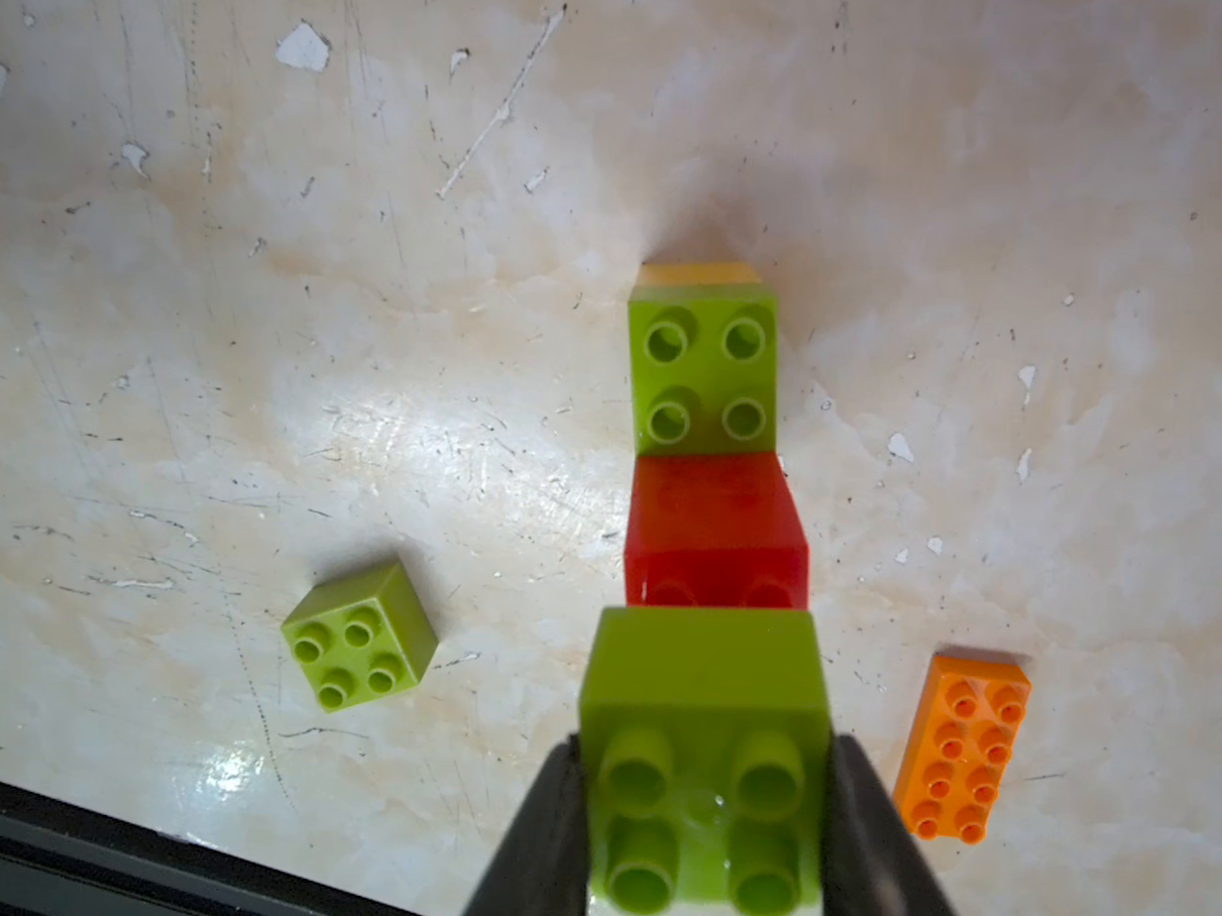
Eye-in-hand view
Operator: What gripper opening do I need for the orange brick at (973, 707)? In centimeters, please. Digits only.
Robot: 3.4
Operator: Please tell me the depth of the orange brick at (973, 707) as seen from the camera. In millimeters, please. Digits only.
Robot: 229
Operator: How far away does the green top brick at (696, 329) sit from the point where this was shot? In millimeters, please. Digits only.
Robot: 143
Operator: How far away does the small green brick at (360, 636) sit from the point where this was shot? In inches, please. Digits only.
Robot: 8.0
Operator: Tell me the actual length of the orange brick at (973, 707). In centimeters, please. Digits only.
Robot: 6.3
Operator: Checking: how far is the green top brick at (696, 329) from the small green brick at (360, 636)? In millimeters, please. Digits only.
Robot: 143
